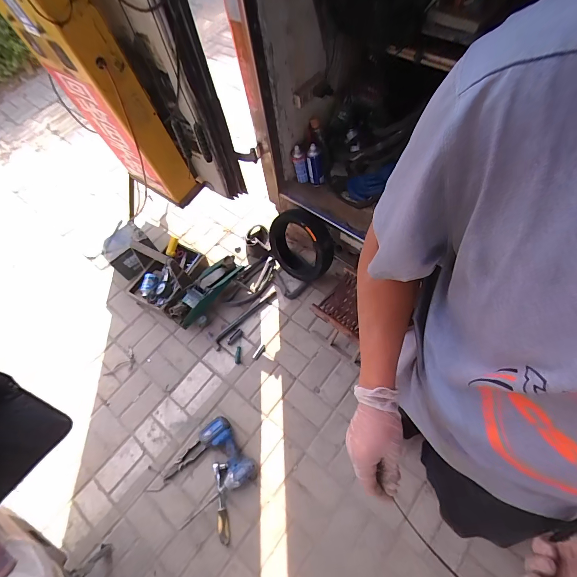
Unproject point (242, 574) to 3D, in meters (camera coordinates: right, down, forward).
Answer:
(-0.152, 0.937, 1.063)

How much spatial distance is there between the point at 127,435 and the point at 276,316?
2.524 feet

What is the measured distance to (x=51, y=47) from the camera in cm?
88.8

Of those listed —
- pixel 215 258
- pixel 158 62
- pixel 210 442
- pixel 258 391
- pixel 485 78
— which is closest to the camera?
pixel 485 78

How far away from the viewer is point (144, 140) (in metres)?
1.126

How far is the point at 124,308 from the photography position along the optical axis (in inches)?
61.56

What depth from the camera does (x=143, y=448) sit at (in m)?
1.277

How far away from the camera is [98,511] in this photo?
1192 millimetres

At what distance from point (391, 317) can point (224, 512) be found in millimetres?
1100

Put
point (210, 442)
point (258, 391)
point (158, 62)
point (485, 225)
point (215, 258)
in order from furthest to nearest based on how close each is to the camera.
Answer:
1. point (215, 258)
2. point (258, 391)
3. point (210, 442)
4. point (158, 62)
5. point (485, 225)

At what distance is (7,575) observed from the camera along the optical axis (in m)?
0.814

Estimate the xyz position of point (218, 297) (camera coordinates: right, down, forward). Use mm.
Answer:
(-320, 40, 1486)

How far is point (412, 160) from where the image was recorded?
0.931 feet

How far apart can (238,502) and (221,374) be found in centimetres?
46.5

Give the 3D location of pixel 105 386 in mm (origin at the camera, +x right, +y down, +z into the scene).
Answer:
(-789, 421, 1397)

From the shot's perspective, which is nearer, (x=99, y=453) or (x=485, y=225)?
(x=485, y=225)

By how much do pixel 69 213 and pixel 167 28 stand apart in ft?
4.531

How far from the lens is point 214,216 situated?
1742 millimetres

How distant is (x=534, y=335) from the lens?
0.231 metres

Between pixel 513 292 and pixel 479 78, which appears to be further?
pixel 513 292

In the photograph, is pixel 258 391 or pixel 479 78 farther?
pixel 258 391

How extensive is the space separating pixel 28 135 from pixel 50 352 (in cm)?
155.7

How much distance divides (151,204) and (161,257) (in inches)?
16.52
